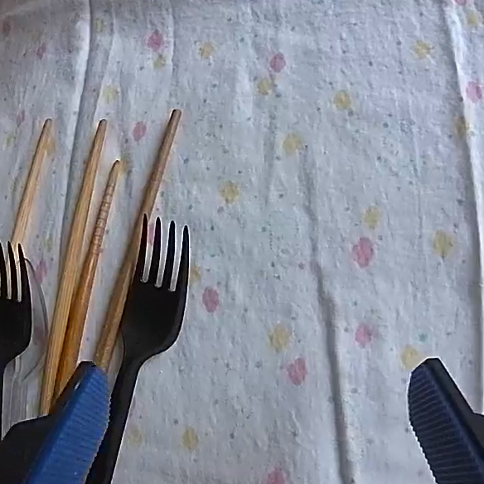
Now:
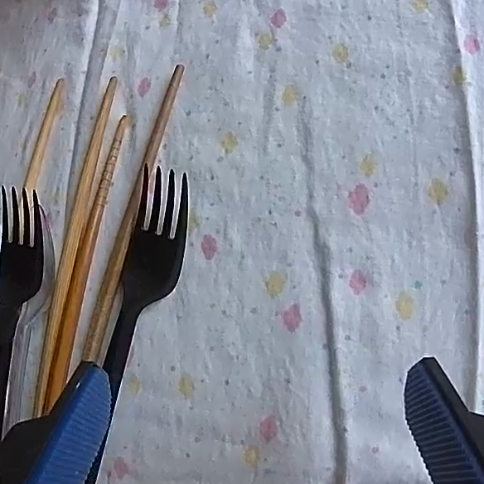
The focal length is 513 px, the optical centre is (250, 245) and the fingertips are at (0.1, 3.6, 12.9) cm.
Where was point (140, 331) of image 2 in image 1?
[142, 384]
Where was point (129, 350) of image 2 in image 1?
[130, 403]
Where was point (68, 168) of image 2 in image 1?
[61, 213]
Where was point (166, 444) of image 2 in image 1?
out of view
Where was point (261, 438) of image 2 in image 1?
out of view
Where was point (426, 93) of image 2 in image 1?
[429, 142]
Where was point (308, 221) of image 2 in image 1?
[312, 274]
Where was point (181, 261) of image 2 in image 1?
[182, 314]
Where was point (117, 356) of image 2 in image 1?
[118, 409]
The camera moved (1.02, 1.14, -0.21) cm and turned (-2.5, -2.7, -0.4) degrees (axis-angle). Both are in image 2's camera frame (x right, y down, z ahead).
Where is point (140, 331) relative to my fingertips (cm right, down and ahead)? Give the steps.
Match in image 1: (142, 384)
Lens distortion: too large to triangulate
Depth ≈ 20.3 cm
Right of the camera ≈ -4.5 cm
Down from the camera ≈ 3.5 cm
From the fingertips = (right, down, depth) − fingertips = (-4.5, 3.5, 20.3) − (0.1, 3.6, 12.9) = (-4.6, -0.1, 7.4) cm
Is that point where the fingertips would close? no
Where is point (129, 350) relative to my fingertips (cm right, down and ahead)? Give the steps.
Match in image 1: (130, 403)
Lens distortion: too large to triangulate
Depth ≈ 20.3 cm
Right of the camera ≈ -5.0 cm
Down from the camera ≈ 4.3 cm
From the fingertips = (right, down, depth) − fingertips = (-5.0, 4.3, 20.3) − (0.1, 3.6, 12.9) = (-5.1, 0.7, 7.4) cm
Is that point where the fingertips would close? no
